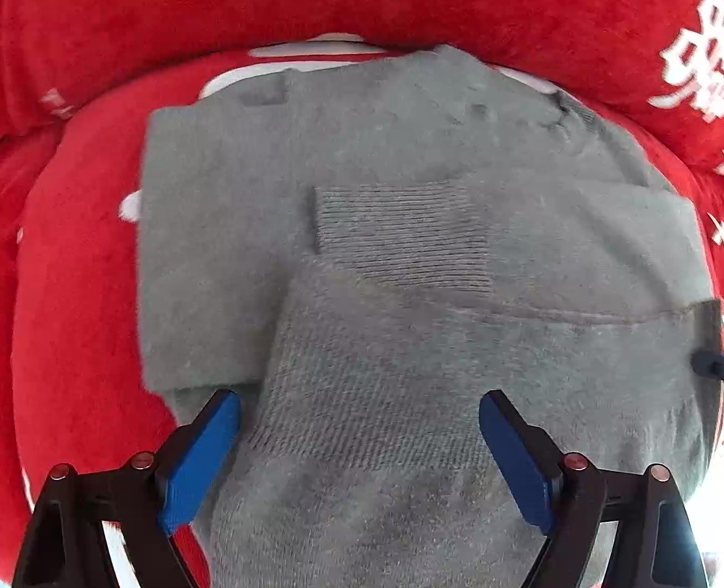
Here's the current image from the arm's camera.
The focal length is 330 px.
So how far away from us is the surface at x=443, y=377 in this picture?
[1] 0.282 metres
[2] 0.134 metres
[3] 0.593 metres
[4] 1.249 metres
[2]

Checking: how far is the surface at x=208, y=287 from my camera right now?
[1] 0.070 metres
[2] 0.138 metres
[2]

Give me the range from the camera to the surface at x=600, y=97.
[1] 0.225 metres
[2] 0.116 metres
[1]

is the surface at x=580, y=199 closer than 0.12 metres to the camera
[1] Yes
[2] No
[2]

